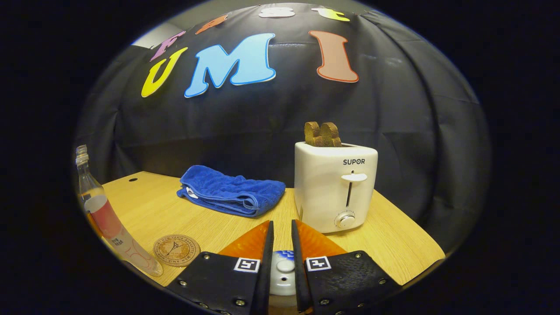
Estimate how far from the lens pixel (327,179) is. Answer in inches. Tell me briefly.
In camera coordinates, pixel (327,179) has a depth of 7 inches.
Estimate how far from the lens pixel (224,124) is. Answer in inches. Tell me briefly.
In camera coordinates, pixel (224,124) has a depth of 16 inches.
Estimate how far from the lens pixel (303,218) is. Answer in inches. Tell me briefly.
In camera coordinates, pixel (303,218) has a depth of 8 inches.
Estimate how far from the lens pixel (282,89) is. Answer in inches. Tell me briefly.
In camera coordinates, pixel (282,89) has a depth of 14 inches.
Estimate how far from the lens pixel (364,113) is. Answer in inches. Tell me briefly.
In camera coordinates, pixel (364,113) has a depth of 15 inches.
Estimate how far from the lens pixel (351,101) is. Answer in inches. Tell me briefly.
In camera coordinates, pixel (351,101) has a depth of 15 inches.
